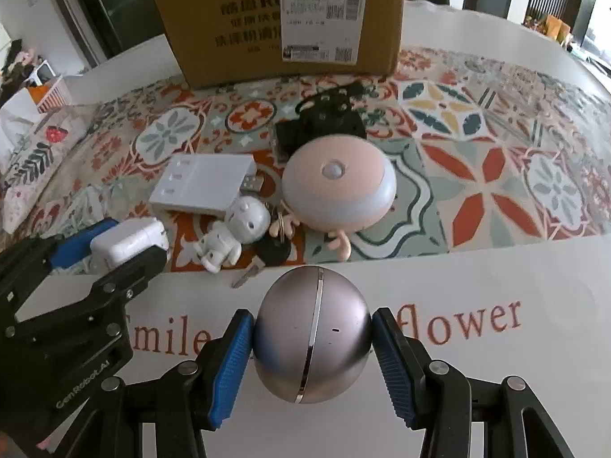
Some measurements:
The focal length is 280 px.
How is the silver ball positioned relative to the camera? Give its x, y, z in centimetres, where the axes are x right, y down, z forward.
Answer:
(0.0, 3.4, 10.4)
